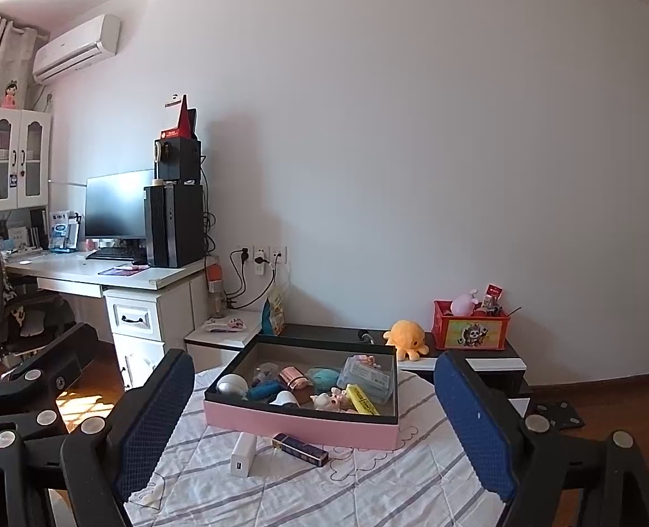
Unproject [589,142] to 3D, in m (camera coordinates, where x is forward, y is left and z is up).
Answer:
(1.350, -1.413, 0.635)

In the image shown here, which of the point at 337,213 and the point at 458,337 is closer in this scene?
the point at 458,337

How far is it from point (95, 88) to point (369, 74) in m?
1.769

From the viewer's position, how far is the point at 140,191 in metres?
1.581

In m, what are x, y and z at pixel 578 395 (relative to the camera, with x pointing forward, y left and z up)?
(1.533, -1.516, -0.779)

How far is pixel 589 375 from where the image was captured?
154.5cm

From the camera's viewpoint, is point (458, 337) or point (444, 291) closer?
point (458, 337)

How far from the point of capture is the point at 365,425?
425 millimetres

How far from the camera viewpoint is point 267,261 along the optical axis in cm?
168.9

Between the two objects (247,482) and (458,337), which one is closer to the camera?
(247,482)

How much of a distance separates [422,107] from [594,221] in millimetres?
1097

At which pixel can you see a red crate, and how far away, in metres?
[469,332], 1.400 metres

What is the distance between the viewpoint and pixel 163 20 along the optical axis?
156.6 centimetres

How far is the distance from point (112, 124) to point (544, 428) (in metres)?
2.332

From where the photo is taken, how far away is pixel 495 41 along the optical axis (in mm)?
1345

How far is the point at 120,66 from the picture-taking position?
5.435 ft

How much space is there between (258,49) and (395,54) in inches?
27.85

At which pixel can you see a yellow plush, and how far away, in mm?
(406, 337), 1365 mm

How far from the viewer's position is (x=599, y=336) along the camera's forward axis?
1.501 meters
